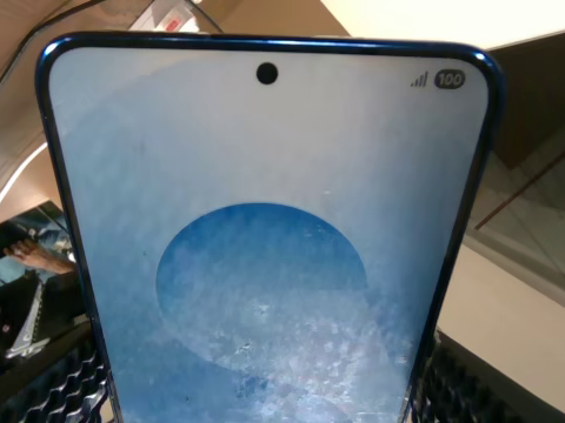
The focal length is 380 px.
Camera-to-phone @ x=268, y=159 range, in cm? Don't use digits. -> Seven centimetres
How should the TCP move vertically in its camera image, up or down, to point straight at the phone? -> Up
